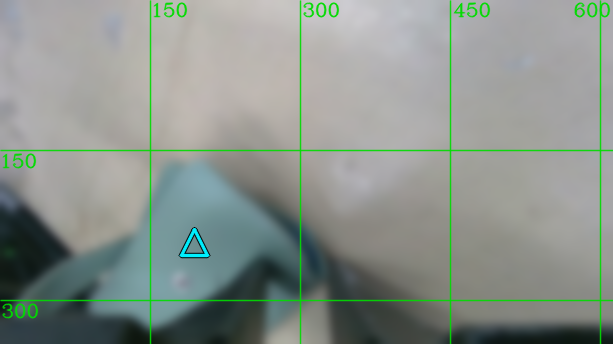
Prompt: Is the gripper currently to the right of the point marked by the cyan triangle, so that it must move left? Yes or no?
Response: Yes.

